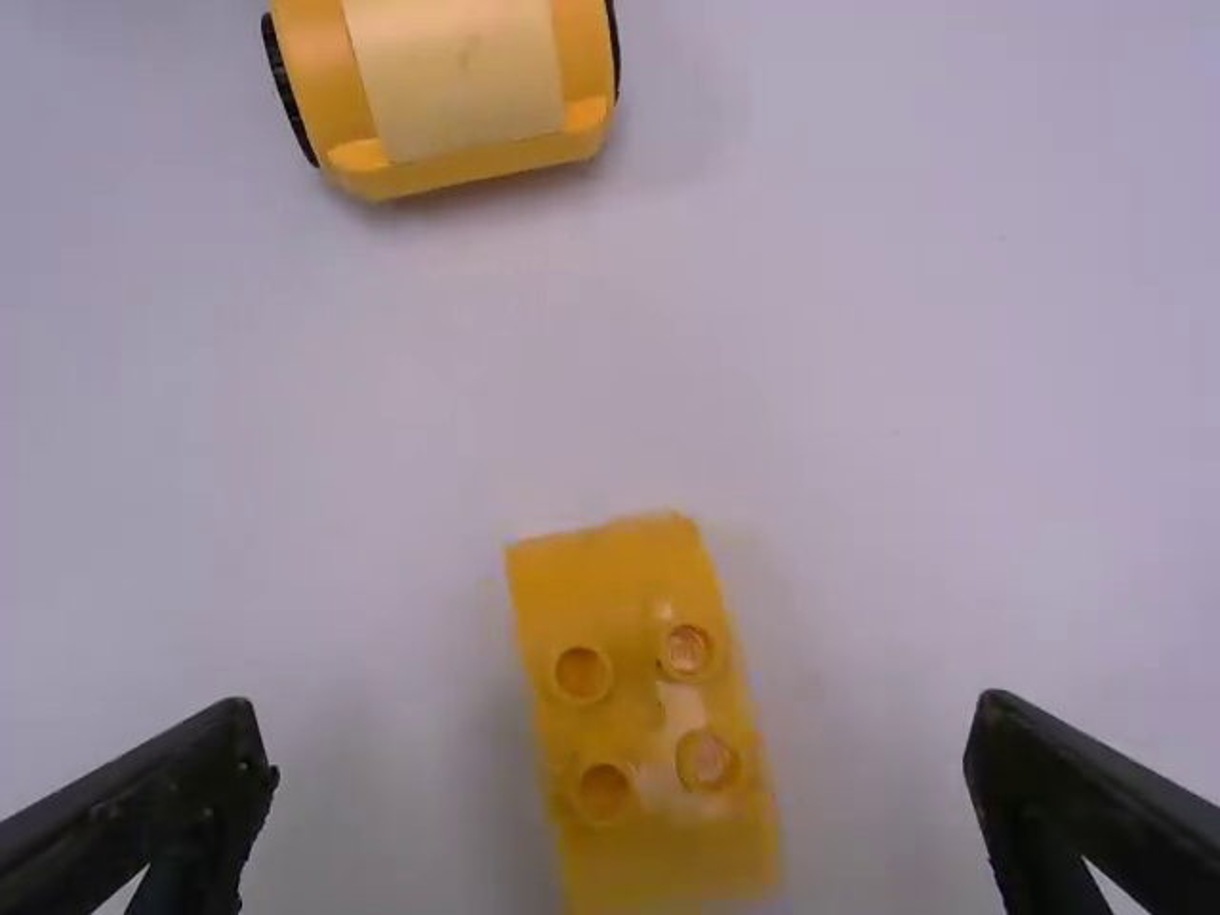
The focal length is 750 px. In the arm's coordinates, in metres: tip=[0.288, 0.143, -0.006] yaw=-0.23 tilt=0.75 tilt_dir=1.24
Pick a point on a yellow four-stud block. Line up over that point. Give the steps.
Yellow four-stud block: at (637, 570)
Going straight down, the gripper lands at: (612, 736)
Offset right in the picture ≈ 0.005 m
Offset up in the picture ≈ 0.023 m
Picture right, in the arm's axes = (cos(yaw), sin(yaw)) = (cos(-0.23), sin(-0.23)) = (0.974, -0.228)
Picture up, in the arm's axes = (-sin(yaw), cos(yaw)) = (0.228, 0.974)
Move = offset right · picture right + offset up · picture up = 0.005 · (0.974, -0.228) + 0.023 · (0.228, 0.974) = (0.010, 0.021) m
New position = tip + move = (0.288, 0.143) + (0.010, 0.021) = (0.298, 0.164) m
Distance to move = √(0.010² + 0.021²) = 0.023 m
Lined up before moving (within 0.02 m)? 0.023 ≥ 0.02, so no
